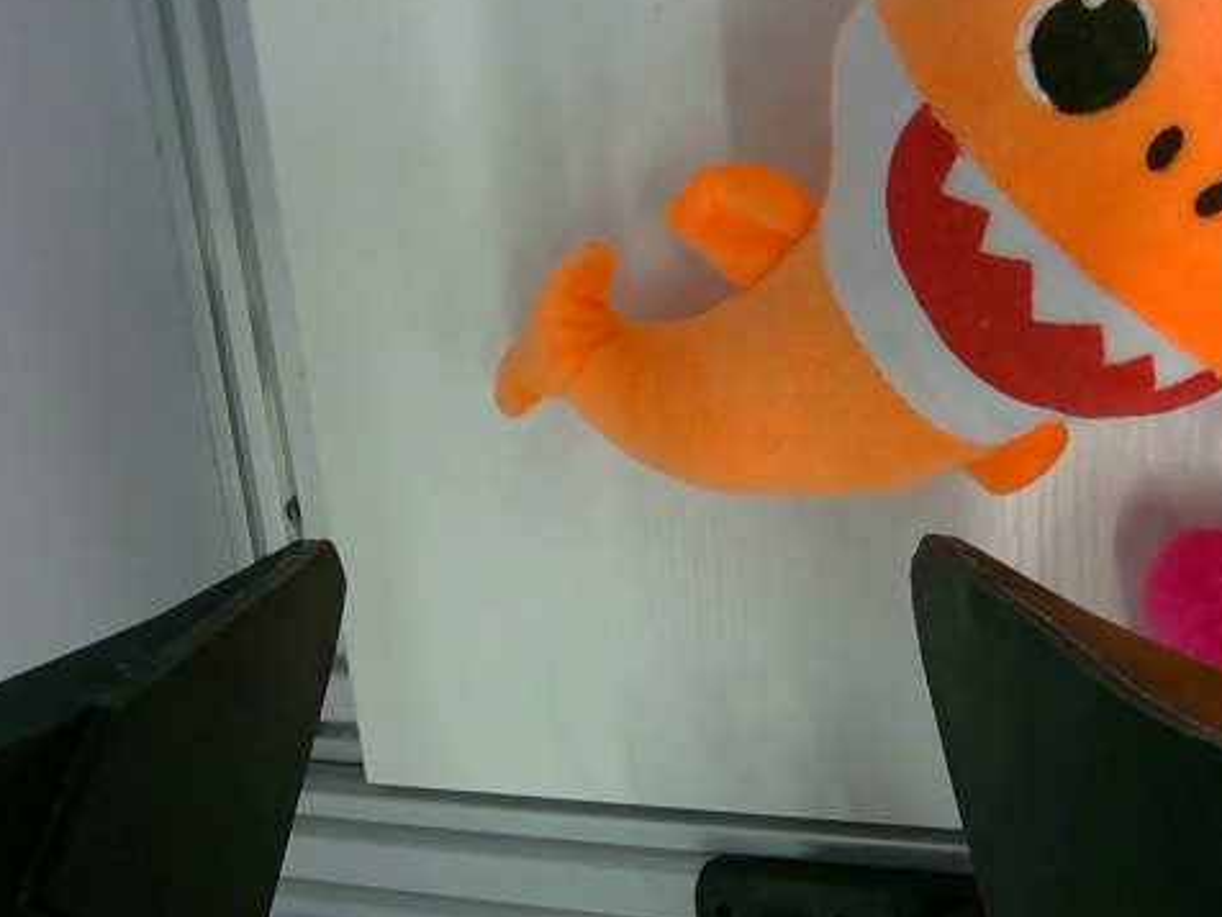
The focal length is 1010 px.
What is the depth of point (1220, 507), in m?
0.279
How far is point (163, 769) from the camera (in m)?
0.094
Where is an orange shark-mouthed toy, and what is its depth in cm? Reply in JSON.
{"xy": [1125, 98], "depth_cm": 17.7}
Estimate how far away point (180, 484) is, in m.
0.397
